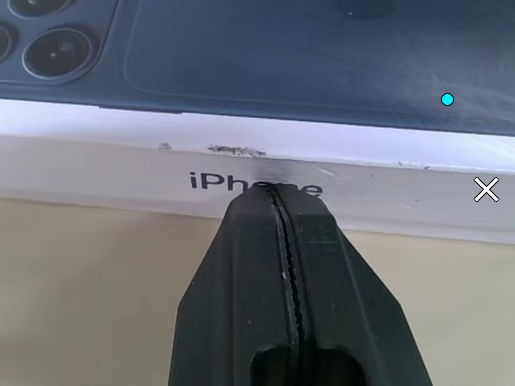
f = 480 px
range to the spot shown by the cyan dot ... 9.7 cm
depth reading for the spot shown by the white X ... 9.7 cm
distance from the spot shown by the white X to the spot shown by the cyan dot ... 2.0 cm
